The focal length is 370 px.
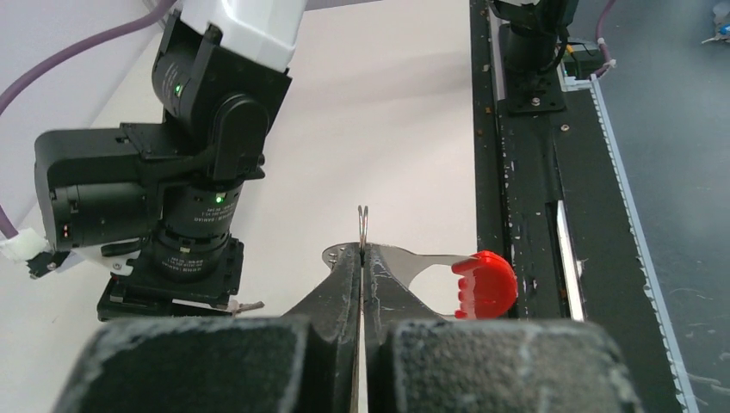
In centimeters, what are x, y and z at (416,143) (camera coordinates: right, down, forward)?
(6.8, -8.9, 50.8)

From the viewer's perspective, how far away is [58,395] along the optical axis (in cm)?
41.4

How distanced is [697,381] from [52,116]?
0.94 meters

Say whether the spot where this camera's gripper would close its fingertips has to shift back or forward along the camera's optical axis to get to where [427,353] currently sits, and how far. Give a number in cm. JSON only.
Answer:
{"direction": "back", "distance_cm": 11.7}

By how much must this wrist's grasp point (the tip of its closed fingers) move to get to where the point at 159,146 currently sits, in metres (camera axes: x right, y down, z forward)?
(-0.129, -0.056, 0.082)

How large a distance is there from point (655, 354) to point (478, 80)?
41.6cm

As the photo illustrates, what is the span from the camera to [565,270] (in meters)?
0.37

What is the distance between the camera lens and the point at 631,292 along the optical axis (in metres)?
0.34

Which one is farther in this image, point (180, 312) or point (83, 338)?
point (83, 338)

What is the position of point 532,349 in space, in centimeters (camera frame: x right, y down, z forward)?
(1.5, 1.2, 3.2)

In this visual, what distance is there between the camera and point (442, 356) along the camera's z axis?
3.2cm

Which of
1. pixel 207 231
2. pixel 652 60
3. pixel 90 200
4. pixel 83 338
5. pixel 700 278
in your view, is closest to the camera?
pixel 90 200

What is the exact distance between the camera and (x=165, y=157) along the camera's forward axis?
227mm

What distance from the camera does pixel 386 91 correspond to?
0.58 m

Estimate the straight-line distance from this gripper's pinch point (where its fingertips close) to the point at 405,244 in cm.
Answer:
28.4

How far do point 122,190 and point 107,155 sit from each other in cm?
2.4

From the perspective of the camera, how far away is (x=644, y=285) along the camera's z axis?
0.34m

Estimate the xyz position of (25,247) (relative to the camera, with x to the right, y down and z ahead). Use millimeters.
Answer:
(-252, 29, 270)

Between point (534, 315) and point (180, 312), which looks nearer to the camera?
point (180, 312)

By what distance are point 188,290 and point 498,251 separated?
1.013 feet

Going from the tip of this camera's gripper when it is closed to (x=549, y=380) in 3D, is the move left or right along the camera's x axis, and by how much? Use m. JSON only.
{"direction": "right", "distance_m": 0.017}

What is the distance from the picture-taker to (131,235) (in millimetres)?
239

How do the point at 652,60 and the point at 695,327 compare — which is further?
the point at 652,60

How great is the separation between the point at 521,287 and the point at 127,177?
0.35 metres

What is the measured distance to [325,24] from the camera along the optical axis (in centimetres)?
71.8

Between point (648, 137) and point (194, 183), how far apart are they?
0.49 m

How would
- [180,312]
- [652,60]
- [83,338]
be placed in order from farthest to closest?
[652,60] → [83,338] → [180,312]
